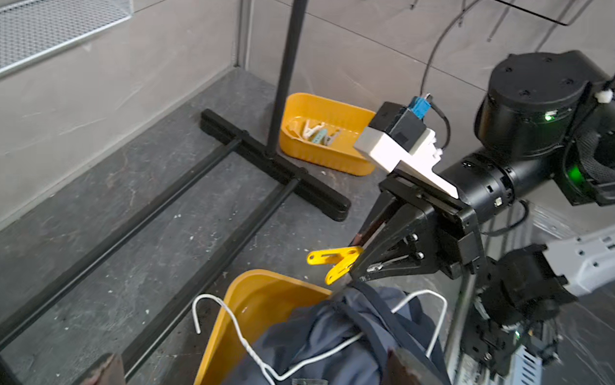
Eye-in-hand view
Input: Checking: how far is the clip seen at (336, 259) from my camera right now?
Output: 315 mm
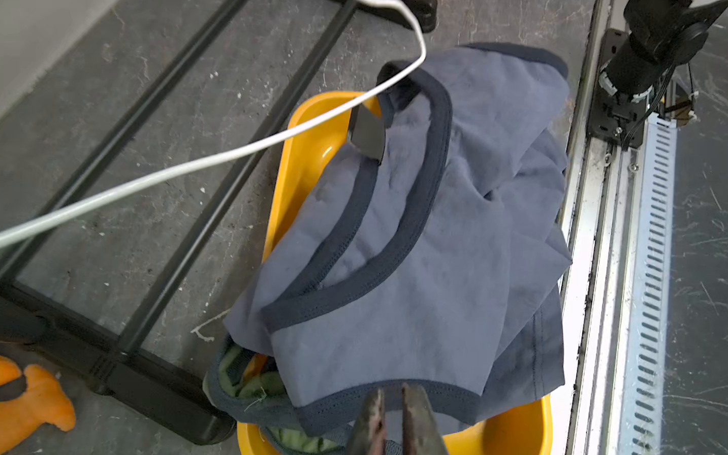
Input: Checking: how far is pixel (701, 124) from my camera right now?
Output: 434 mm
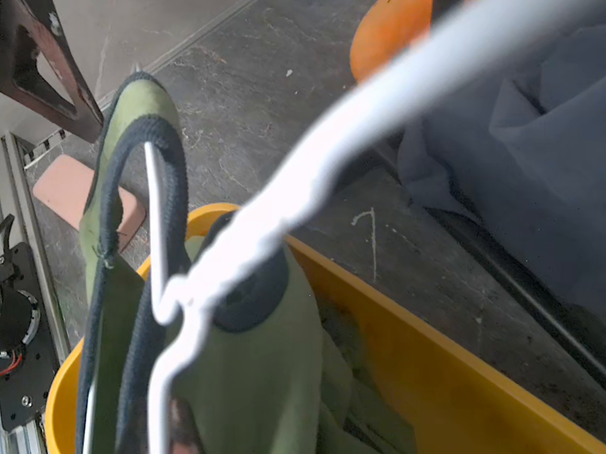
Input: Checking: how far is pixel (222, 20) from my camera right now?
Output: 612 mm
